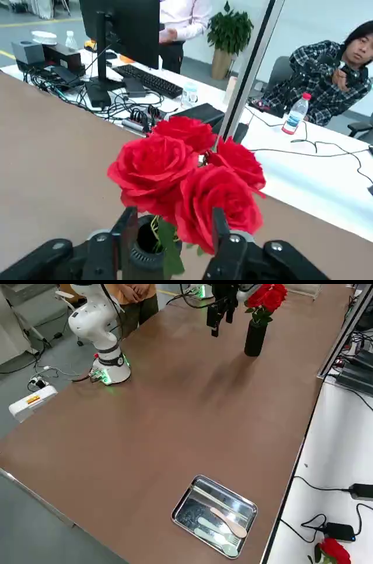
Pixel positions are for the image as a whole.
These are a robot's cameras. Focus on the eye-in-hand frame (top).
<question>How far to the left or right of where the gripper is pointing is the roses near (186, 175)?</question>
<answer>7 mm to the right.</answer>
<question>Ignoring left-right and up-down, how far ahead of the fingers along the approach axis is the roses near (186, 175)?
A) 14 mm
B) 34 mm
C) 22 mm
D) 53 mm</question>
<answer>D</answer>
